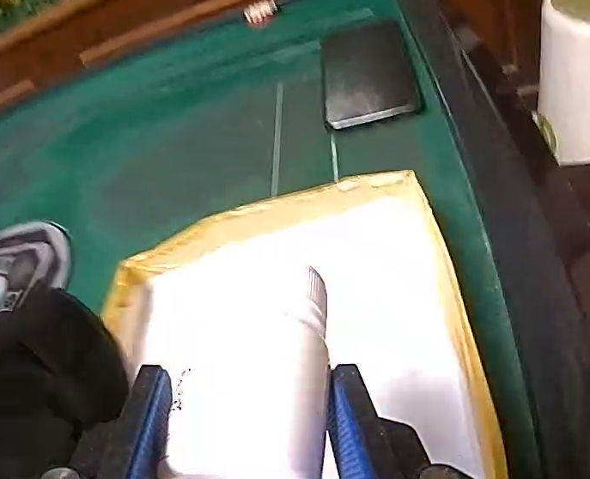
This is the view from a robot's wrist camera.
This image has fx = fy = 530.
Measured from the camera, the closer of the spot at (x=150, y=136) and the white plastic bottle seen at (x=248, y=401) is the white plastic bottle seen at (x=248, y=401).
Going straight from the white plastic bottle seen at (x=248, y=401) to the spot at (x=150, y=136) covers forty-three centimetres.
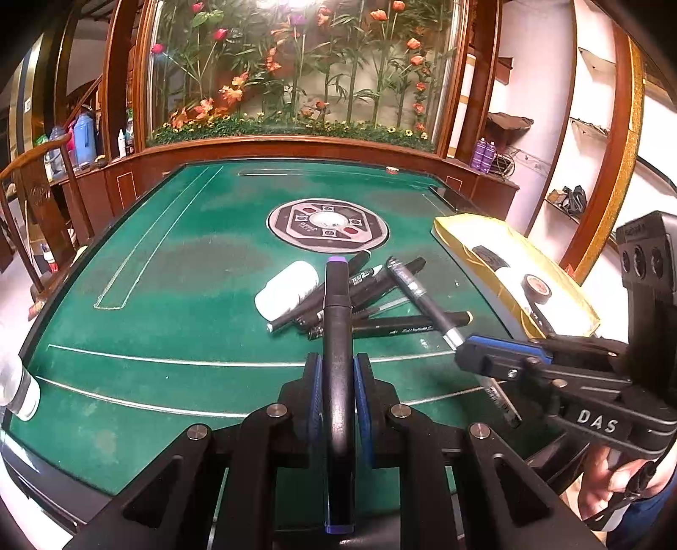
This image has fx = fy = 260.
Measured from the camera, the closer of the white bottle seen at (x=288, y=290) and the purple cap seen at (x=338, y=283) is the purple cap.
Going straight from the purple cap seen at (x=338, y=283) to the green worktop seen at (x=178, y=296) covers twenty centimetres.
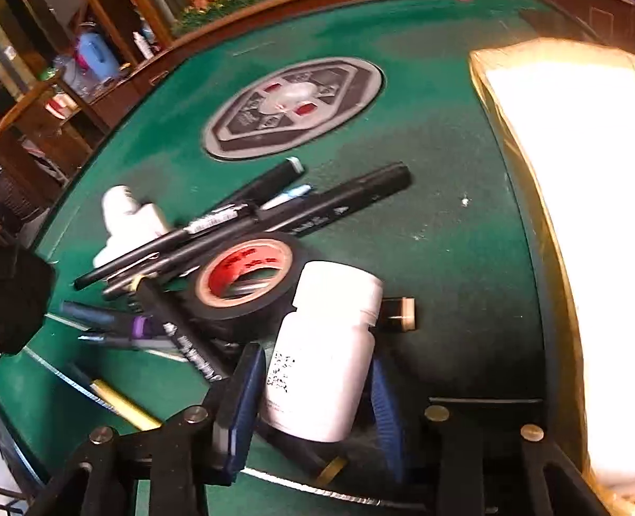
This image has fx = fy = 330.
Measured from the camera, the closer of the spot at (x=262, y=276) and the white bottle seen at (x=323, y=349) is the white bottle seen at (x=323, y=349).
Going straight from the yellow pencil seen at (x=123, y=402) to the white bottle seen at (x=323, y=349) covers fourteen centimetres.
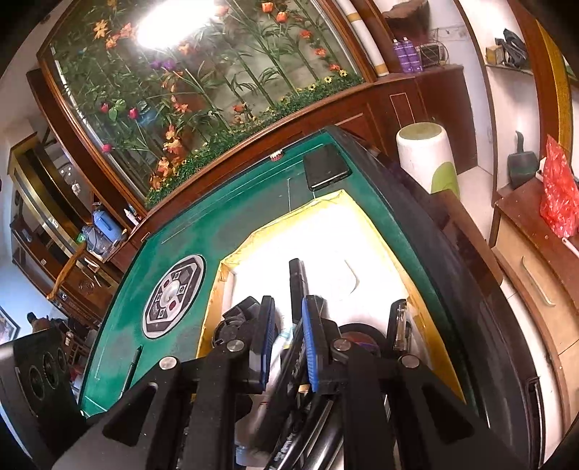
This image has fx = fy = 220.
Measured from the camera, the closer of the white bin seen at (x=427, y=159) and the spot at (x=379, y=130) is the white bin seen at (x=427, y=159).
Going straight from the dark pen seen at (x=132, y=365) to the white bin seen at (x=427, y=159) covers one hundred twenty-one centimetres.
